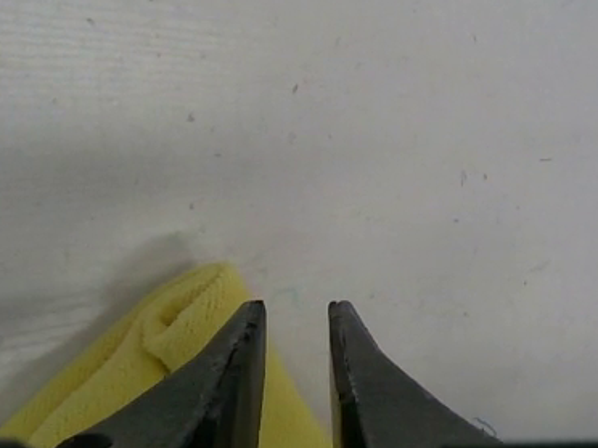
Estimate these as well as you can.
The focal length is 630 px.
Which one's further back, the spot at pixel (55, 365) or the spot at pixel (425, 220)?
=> The spot at pixel (425, 220).
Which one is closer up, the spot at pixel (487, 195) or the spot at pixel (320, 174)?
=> The spot at pixel (320, 174).
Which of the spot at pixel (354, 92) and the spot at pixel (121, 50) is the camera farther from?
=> The spot at pixel (354, 92).
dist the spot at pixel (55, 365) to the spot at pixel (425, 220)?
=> 16.4 cm.
